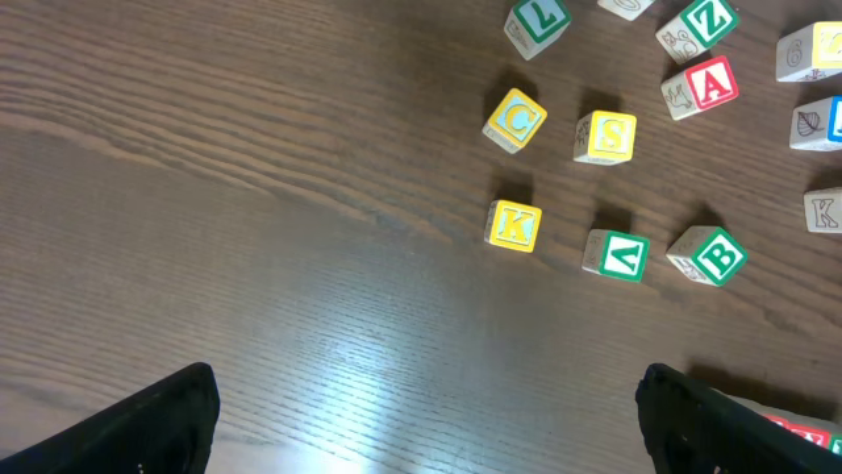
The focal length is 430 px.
### Suppose a toy car drives from the light-wood cube at pixel (603, 145) straight to the photo's left side. Does it have to cross the middle of the photo?
A. yes
B. no
A

### To set a cup down as far from the light-wood cube at pixel (603, 145) as possible, which side of the image should it go on, right or left?
A. right
B. left
B

